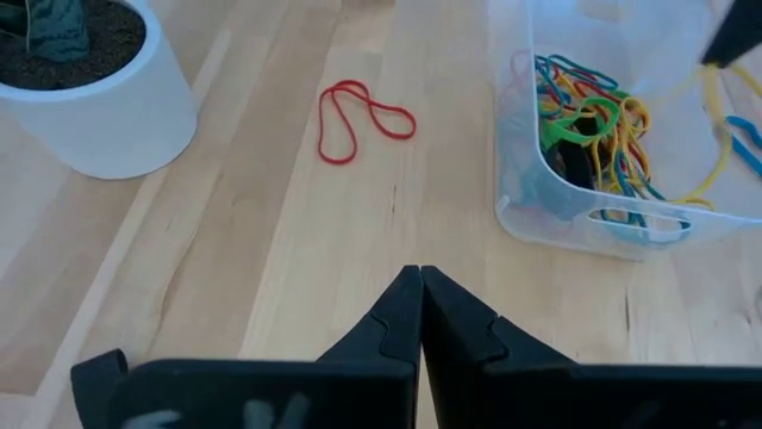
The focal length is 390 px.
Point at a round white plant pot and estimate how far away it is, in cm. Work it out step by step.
Pixel: (114, 124)
Edges: (48, 146), (176, 64)
Size in pixels = √((176 − 48)² + (146 − 64)²) = 152 px
Real size ≈ 8.9 cm
Distance = focal length × real size / size in pixels = 390 × 8.9 / 152 = 22.8 cm
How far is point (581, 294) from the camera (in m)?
0.25
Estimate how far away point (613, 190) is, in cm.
27.9
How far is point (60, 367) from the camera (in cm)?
20.2
